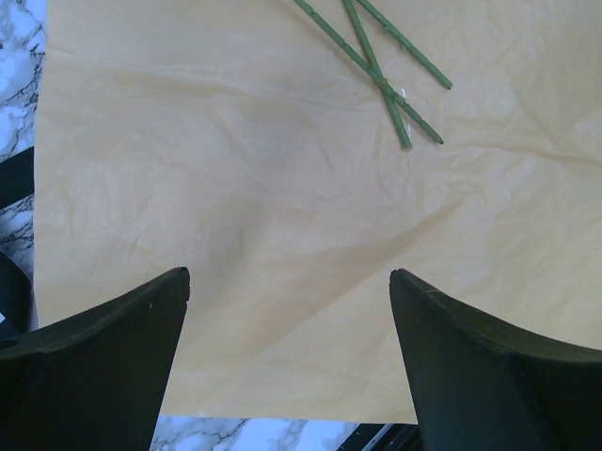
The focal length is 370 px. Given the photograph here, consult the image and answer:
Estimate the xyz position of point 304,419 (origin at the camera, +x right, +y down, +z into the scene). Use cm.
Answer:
(0.1, 16.5, 31.8)

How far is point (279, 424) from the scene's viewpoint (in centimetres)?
31.6

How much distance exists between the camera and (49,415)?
0.225 ft

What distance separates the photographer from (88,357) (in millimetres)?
81

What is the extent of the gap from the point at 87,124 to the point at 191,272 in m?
0.120

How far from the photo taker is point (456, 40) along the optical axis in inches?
10.12

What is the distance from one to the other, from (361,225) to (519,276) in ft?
0.491

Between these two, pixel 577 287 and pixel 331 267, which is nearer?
pixel 331 267

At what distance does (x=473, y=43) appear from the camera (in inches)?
10.20

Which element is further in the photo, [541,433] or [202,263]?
[202,263]

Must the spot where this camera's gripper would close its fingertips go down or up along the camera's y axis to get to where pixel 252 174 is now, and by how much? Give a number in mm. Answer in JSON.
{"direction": "up", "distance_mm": 58}

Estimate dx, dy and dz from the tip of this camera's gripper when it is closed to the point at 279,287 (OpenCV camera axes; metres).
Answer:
(-0.012, 0.026, 0.134)

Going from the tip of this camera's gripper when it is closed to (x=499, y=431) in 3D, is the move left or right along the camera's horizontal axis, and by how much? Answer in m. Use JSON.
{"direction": "right", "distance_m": 0.044}

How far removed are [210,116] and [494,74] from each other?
0.207 meters

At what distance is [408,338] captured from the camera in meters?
0.125

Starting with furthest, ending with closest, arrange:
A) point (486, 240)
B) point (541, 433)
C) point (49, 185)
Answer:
point (486, 240) → point (49, 185) → point (541, 433)

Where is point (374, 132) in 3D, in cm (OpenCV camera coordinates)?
(5.1, -7.0, 26.5)

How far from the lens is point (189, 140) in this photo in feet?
0.812

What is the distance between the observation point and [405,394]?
32.2 centimetres

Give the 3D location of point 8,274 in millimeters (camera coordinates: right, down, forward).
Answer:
(-191, 29, 236)

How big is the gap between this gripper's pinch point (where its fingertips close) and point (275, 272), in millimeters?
132

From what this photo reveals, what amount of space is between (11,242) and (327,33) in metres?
0.256

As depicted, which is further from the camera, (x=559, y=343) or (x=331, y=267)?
(x=331, y=267)

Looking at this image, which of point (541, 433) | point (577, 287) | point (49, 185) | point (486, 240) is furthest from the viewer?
point (577, 287)

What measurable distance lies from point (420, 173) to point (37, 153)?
0.264m

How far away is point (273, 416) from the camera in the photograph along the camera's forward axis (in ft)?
1.019

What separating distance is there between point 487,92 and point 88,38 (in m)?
0.273
